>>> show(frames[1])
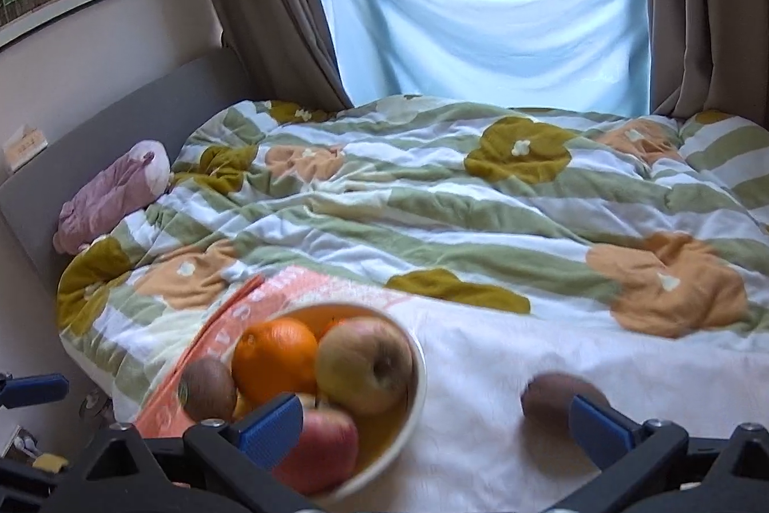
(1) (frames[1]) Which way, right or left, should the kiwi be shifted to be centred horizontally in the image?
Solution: right
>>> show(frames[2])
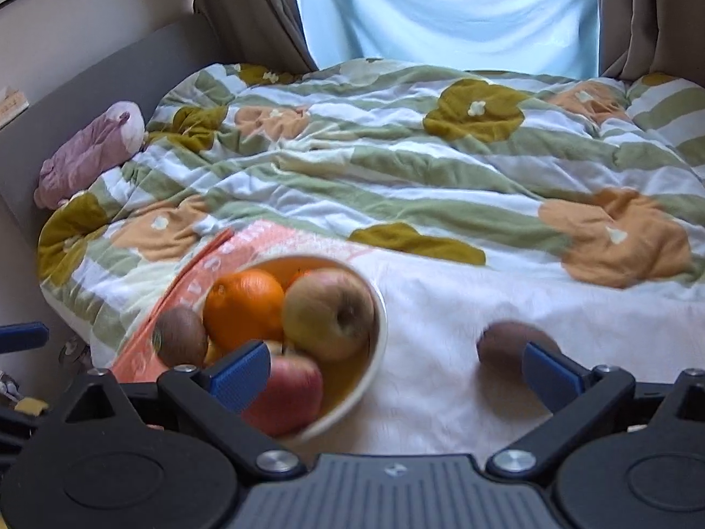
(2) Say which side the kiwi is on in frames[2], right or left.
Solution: left
